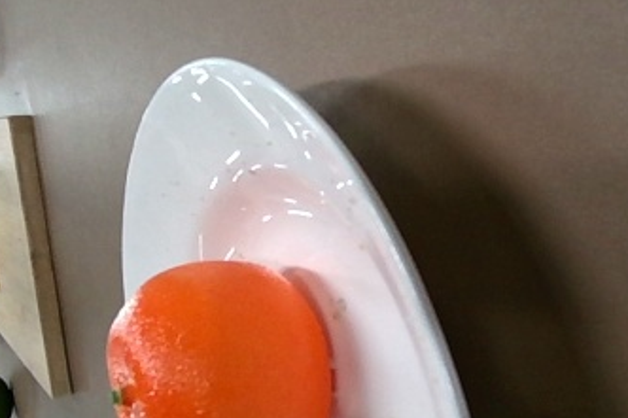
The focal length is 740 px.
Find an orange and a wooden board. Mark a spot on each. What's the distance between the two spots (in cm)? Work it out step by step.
Orange: at (216, 356), depth ≈ 19.4 cm
Wooden board: at (27, 314), depth ≈ 64.9 cm
Difference in the image plane ≈ 28.7 cm
Depth difference = 64.9 - 19.4 = 45.5 cm
Straight-line distance = √(difference in the image plane² + depth difference²) = √(28.7² + 45.5²) = 53.8 cm
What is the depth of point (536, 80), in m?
0.16
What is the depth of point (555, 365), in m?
0.17
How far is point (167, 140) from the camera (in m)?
0.24
